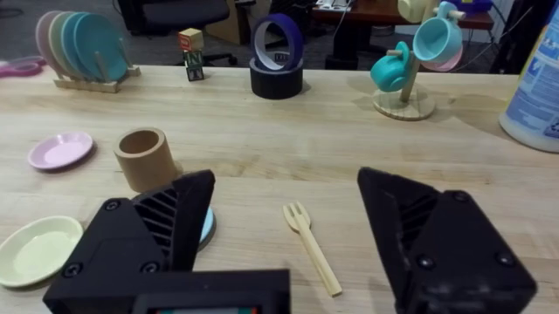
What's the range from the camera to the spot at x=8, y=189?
394mm.
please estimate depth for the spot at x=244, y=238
335mm.
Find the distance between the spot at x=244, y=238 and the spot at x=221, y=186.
85mm.
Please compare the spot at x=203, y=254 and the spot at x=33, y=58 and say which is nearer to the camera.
The spot at x=203, y=254.
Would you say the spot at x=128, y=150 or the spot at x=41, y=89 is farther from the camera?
The spot at x=41, y=89.
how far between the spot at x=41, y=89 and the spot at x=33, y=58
138mm.
